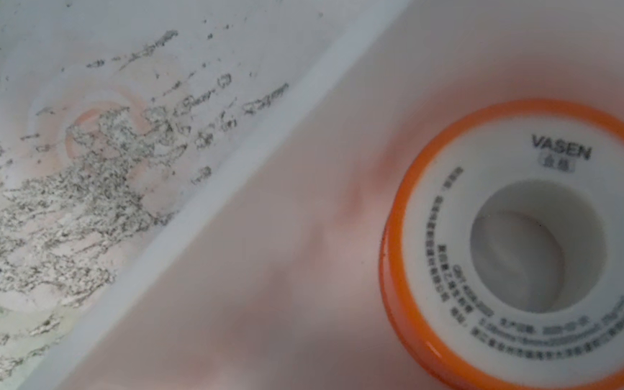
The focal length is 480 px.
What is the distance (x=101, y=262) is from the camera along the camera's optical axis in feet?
0.51

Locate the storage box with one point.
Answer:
[102, 325]

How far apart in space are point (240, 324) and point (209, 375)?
0.057 ft

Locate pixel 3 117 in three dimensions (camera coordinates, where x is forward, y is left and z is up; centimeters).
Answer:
(17.5, 11.2, 2.5)

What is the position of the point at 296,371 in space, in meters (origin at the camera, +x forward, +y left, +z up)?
(0.138, 0.005, -0.049)

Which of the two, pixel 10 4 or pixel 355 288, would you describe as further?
pixel 10 4

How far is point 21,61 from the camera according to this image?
7.19 inches

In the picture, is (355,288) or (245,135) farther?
(245,135)

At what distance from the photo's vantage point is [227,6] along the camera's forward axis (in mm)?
184

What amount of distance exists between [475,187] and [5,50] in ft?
0.57

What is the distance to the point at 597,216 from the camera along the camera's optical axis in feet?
0.40

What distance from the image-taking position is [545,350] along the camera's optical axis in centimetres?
11.1

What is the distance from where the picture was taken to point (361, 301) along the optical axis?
14.3 centimetres

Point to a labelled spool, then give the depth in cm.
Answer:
[540, 253], 14.2 cm

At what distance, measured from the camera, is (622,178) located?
4.86 inches

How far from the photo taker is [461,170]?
12.5 centimetres

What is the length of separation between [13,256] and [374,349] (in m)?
0.12

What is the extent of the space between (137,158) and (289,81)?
5.7cm

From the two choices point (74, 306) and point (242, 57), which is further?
point (242, 57)
